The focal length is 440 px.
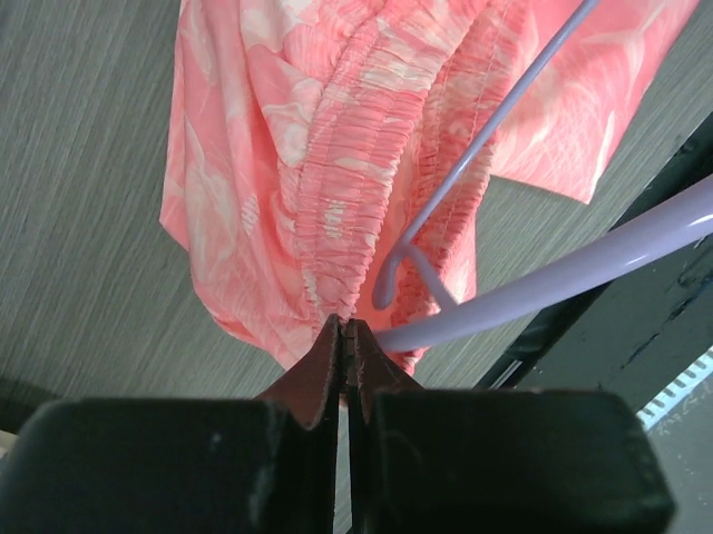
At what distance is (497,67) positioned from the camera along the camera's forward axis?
0.728 feet

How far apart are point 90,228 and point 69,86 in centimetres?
8.8

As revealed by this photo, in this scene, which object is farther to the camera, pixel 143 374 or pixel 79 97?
pixel 143 374

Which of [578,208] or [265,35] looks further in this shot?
[578,208]

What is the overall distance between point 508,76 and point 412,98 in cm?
8.3

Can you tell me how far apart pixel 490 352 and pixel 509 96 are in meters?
0.193

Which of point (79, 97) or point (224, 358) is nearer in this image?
point (79, 97)

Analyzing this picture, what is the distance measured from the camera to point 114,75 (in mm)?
254

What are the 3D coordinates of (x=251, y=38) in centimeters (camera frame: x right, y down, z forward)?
(-4.6, -10.0, 18.8)

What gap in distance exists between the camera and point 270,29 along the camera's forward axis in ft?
0.601

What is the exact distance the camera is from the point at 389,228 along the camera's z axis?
0.216m

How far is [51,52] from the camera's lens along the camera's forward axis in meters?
0.249

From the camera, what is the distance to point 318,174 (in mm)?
162

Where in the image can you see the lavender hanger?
[557,284]

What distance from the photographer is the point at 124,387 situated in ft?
1.096

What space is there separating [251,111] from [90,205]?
156 mm

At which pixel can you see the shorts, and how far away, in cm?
[334, 167], 16.0 cm

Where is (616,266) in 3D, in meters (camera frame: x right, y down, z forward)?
(0.058, -0.001, 0.098)

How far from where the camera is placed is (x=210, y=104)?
0.717ft
